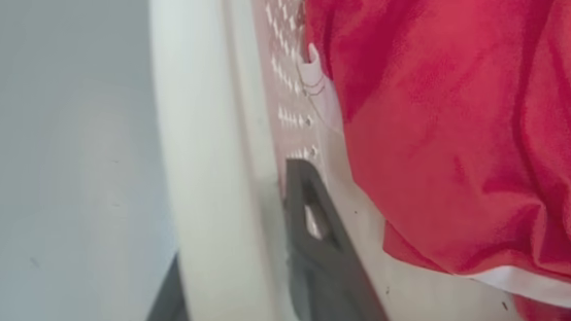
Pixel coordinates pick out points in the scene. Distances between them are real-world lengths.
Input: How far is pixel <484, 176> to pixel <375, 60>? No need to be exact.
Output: 5 cm
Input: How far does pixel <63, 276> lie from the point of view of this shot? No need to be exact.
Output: 23 cm
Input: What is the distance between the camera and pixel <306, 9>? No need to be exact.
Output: 16 cm
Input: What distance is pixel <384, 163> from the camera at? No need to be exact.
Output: 17 cm
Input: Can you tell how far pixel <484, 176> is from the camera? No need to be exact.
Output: 17 cm
